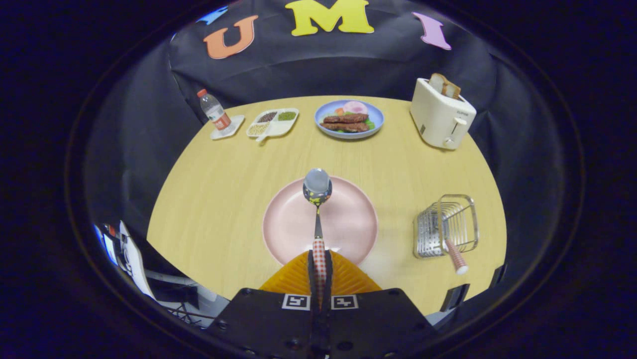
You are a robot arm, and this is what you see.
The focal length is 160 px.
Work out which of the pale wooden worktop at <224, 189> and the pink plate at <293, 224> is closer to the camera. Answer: the pink plate
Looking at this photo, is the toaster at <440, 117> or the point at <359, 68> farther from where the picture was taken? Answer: the point at <359, 68>
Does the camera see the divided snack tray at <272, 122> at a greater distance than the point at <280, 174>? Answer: yes
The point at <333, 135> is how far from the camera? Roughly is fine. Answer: roughly 16 inches
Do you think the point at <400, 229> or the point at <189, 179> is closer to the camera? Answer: the point at <400, 229>
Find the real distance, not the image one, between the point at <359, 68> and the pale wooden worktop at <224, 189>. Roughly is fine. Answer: roughly 29 inches
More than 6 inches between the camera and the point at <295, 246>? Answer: yes
